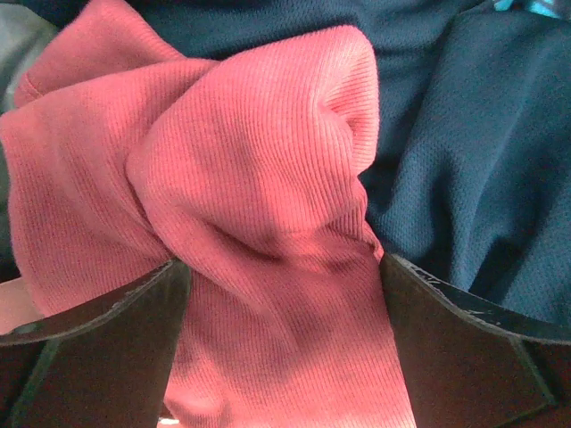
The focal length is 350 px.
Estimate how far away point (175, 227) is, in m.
0.124
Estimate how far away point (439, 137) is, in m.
0.124
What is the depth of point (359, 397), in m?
0.133
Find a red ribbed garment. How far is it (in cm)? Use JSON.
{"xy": [149, 155], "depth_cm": 11.9}
